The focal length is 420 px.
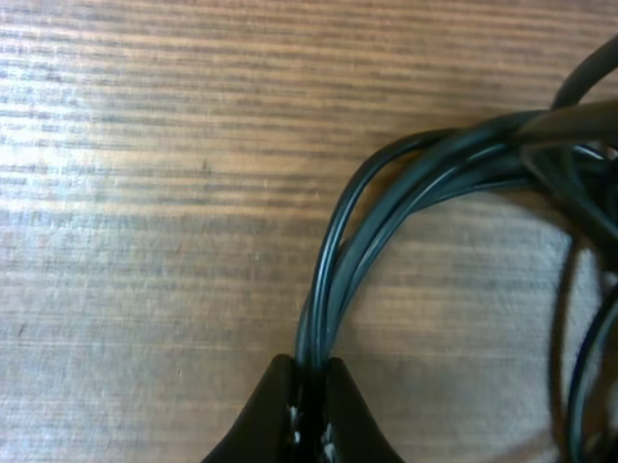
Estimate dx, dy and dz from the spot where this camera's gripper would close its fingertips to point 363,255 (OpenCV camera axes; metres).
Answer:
(0.013, -0.028, 0.002)

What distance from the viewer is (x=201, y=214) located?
0.098 m

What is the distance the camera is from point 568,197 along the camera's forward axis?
0.097 m

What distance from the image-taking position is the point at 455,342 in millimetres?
105

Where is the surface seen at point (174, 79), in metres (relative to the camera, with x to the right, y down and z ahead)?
(-0.031, -0.035, 0.095)

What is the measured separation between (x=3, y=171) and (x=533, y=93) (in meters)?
0.126

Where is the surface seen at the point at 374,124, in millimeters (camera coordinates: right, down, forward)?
(15, -25, 98)

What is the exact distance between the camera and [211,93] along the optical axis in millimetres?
95

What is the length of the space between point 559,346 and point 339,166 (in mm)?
74

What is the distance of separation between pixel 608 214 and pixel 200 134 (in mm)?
99

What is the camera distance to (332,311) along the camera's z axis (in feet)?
0.317

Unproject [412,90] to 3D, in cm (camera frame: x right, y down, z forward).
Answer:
(2.4, -3.3, 9.8)

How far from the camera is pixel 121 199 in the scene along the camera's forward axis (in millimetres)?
97

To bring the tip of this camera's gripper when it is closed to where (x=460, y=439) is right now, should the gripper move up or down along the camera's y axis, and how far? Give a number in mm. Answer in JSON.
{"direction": "down", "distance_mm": 20}

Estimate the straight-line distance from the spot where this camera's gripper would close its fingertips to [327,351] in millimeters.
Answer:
8

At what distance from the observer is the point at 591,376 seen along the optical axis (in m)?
0.107

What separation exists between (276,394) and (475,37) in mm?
91

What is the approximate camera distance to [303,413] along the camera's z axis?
9.4cm

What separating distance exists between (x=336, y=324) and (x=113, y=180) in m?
0.061

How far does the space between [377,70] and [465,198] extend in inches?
1.47

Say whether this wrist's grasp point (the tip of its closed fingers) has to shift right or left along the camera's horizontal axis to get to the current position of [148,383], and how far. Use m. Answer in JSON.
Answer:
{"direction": "left", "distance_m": 0.039}

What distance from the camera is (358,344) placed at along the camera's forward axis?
10.4 cm
